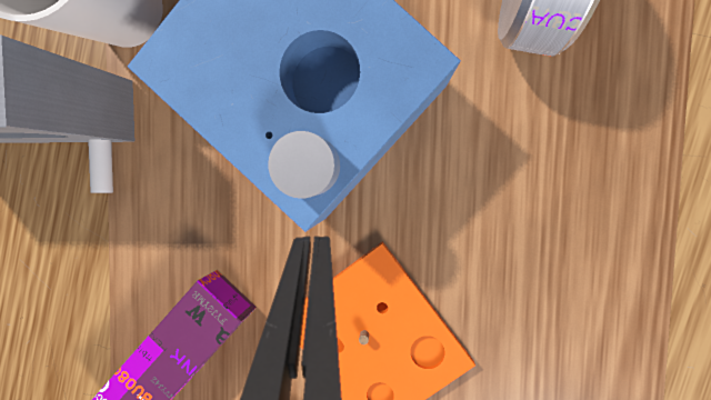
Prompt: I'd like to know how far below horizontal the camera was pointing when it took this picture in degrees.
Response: About 83°

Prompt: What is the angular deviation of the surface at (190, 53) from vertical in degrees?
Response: About 90°

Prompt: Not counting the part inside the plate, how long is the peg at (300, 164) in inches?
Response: About 0.9 in

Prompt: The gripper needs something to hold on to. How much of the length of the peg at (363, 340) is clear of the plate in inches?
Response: About 0.4 in

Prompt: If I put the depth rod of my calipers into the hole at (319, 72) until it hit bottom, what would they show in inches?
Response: About 1.1 in

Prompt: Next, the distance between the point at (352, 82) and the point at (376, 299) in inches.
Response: About 5.6 in

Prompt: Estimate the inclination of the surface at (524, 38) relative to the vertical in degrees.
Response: About 13°

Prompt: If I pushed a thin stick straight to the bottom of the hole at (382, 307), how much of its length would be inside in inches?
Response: About 0.3 in

